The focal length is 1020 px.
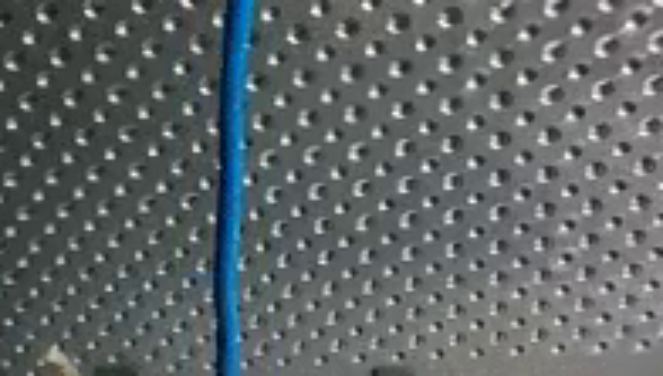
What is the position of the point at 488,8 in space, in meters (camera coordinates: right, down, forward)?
(0.058, -0.067, 0.396)

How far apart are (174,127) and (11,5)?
8.2cm

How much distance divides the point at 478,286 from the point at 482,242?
26mm

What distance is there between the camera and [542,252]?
462 millimetres

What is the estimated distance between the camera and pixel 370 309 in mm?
487

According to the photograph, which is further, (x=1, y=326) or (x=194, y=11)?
(x=1, y=326)

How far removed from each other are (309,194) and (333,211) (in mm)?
14

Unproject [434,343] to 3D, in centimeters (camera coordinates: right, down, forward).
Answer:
(5.0, 7.6, 49.6)

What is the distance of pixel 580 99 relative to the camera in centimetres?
41.7

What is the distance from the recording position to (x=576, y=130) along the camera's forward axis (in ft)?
1.396

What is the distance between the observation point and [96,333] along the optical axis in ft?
1.650

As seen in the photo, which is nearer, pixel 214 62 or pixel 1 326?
pixel 214 62

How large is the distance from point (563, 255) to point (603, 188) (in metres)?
0.040

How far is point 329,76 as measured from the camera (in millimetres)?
413

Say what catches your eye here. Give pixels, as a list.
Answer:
- blue cable (241, 93)

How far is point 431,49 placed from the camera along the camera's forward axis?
40.6 cm

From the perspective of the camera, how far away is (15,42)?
40.8 cm
